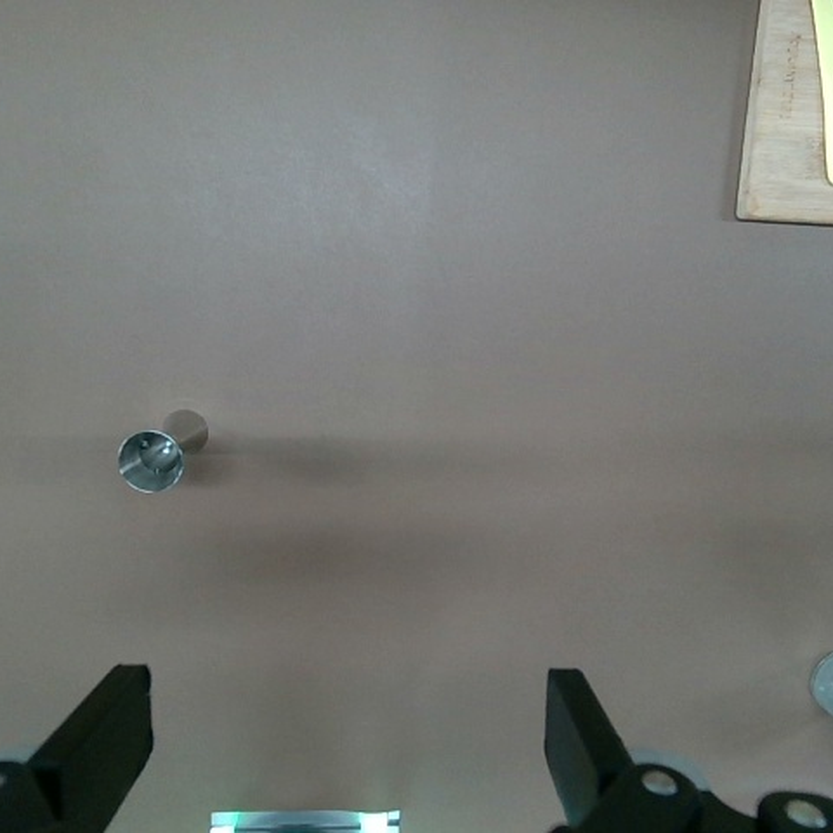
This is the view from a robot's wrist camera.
### Relative to the gripper, where exactly is the metal jigger located at (151,455): left/right, above/below, ahead/behind? Roughly is fine.
The fingertips need to go 7 in left, 0 in up and 14 in forward.

